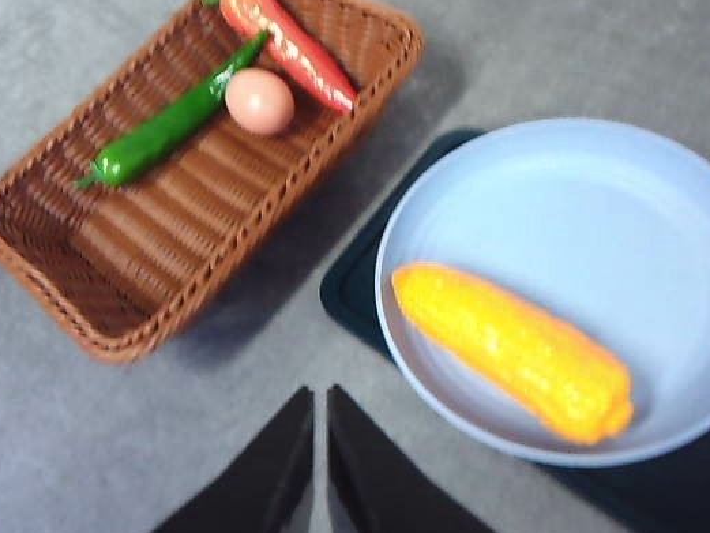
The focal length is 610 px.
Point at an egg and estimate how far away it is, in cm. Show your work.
Position in the image: (260, 100)
Edge pixels: (235, 76), (286, 127)
Size in the image = √((286 − 235)² + (127 − 76)²) = 72 px
Real size ≈ 5.0 cm
Depth = focal length × real size / size in the image = 610 × 5.0 / 72 = 42.4 cm
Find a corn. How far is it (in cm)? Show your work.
Position in the image: (513, 352)
Edge pixels: (411, 263), (626, 426)
Size in the image = √((626 − 411)² + (426 − 263)²) = 270 px
Real size ≈ 13.2 cm
Depth = focal length × real size / size in the image = 610 × 13.2 / 270 = 29.8 cm
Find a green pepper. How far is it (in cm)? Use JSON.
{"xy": [172, 128], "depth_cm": 45.0}
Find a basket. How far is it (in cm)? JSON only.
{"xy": [104, 271], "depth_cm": 43.6}
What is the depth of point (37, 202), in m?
0.445
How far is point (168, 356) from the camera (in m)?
0.400
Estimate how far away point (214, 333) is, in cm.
40.0
